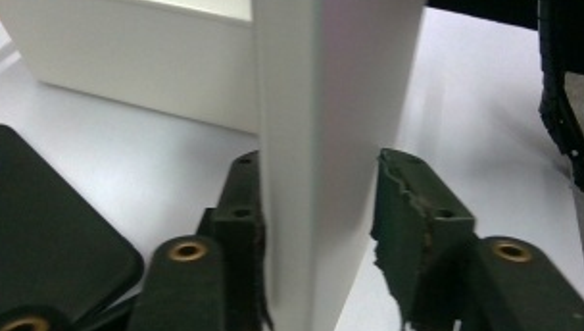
Q: Say how far the phone at [331, 133] is from the spot at [235, 12].
A: 282 mm
Q: The phone at [331, 133]: more than 30 mm from the lens or not? Answer yes or no.
A: Yes
Q: Need the closer of the spot at [120, 181] and the spot at [258, 305] to the camera.
A: The spot at [258, 305]
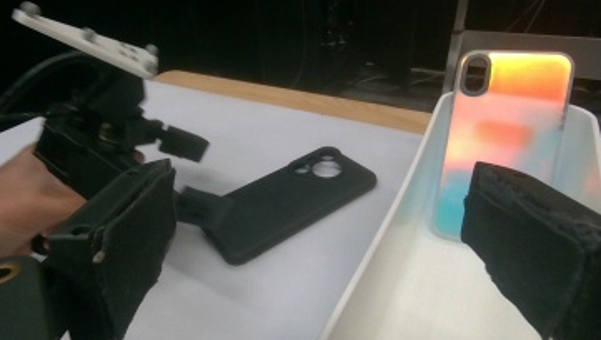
Q: Say how far the iridescent orange-and-teal phone case at [506, 120] is from the spot at [410, 275].
A: 134 mm
Q: The spot at [453, 75]: more than 900 mm from the lens or not? Answer yes or no.
A: Yes
Q: Need the closer of the spot at [600, 294] and the iridescent orange-and-teal phone case at [506, 120] to the camera.
A: The spot at [600, 294]
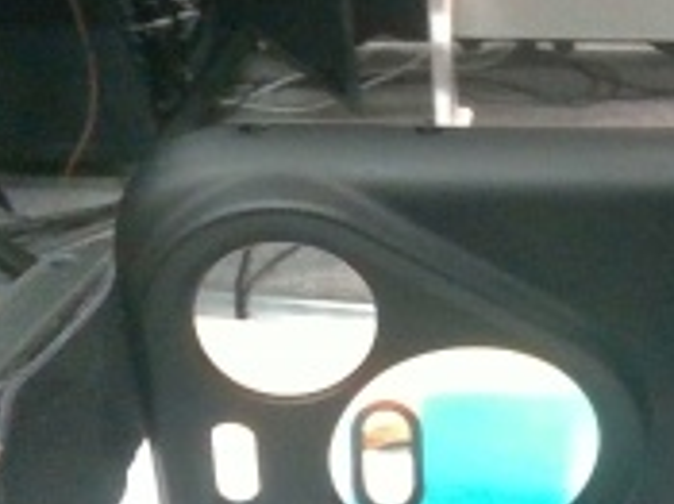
Q: Say how far the spot at [410, 190] is from the black phone case at [510, 413].
A: 26 mm
Q: The black phone case at [510, 413]: more than 60 mm from the lens or not? Answer yes or no.
A: Yes
Q: Need the closer of the spot at [28, 459] and the spot at [521, 101] to the camera.
A: The spot at [28, 459]
